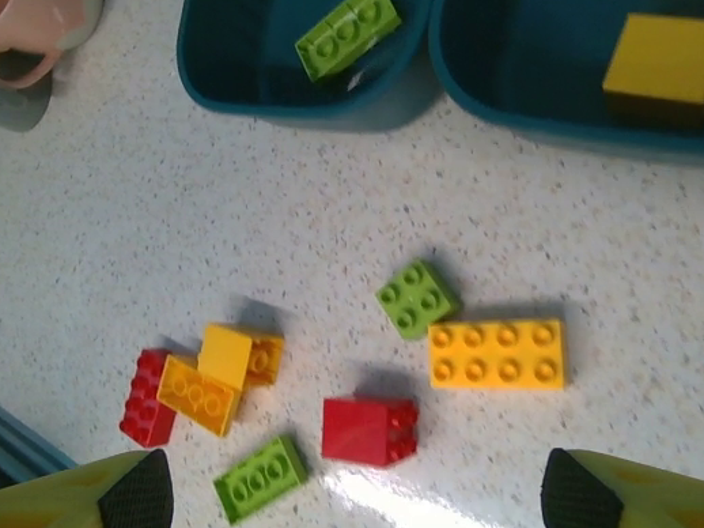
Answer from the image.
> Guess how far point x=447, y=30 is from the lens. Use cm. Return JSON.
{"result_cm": 23.6}
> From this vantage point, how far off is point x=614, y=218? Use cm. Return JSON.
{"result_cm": 24.9}
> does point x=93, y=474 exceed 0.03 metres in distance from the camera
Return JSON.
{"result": true}
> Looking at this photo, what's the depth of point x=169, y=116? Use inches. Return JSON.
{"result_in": 16.4}
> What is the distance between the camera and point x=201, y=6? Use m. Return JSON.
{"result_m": 0.322}
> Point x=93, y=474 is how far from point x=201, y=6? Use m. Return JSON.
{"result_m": 0.311}
